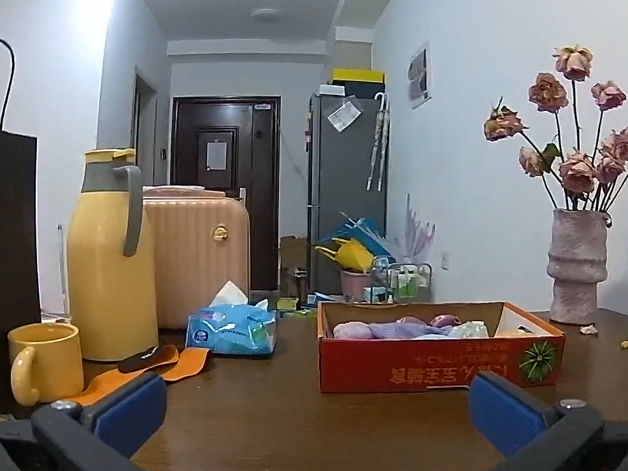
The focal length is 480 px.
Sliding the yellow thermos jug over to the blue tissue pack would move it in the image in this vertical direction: down.
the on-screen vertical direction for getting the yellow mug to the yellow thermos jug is up
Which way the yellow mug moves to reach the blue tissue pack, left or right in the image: right.
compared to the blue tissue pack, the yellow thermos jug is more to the left in this shot.
